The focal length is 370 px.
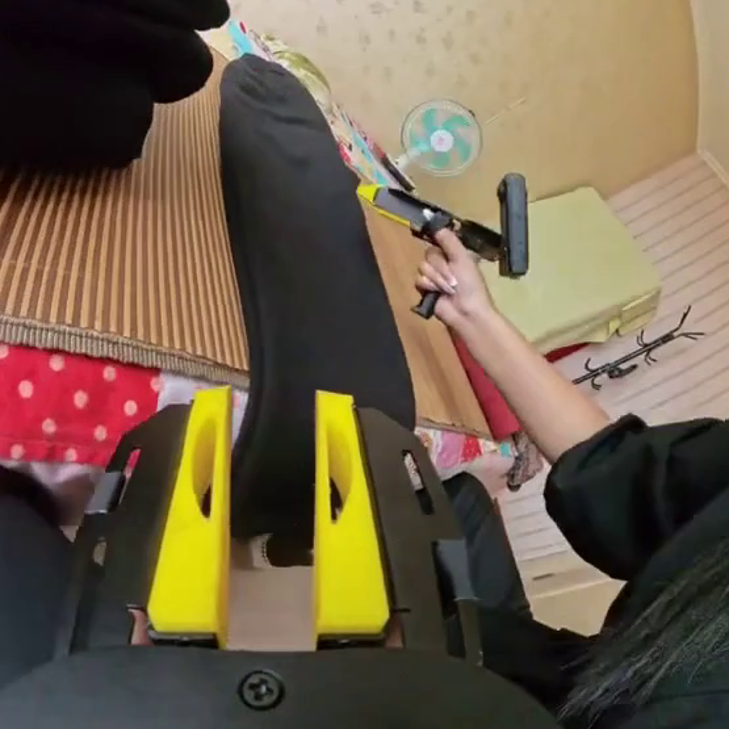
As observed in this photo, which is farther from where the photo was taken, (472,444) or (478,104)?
(478,104)

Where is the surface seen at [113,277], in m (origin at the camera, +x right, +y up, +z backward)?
(-0.161, 0.062, -0.204)

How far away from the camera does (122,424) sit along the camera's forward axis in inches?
7.38

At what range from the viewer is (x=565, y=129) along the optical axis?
1.990 meters

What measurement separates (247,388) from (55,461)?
0.147m

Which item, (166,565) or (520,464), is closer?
(166,565)

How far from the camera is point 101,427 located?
0.583ft

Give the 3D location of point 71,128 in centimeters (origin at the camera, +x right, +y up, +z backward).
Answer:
(-18.4, 17.0, -17.1)

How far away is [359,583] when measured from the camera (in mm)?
66

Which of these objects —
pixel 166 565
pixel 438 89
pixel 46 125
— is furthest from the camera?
pixel 438 89

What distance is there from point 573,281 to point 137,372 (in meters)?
2.647

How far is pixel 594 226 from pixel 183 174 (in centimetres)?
283.1

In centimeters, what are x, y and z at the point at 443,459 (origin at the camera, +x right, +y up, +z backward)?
(13.9, -15.8, -62.8)

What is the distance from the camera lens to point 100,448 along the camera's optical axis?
17.7 centimetres

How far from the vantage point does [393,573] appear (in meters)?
0.069

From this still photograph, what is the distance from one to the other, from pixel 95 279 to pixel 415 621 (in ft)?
0.804

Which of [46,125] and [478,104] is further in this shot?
[478,104]

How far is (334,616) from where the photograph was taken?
0.059m

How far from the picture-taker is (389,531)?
7.8 centimetres

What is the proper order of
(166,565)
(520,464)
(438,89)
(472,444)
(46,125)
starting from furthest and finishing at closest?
1. (438,89)
2. (520,464)
3. (472,444)
4. (46,125)
5. (166,565)

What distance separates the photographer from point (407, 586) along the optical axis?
67mm

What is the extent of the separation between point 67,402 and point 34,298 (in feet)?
0.209

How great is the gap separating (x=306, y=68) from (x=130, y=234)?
53.08 inches
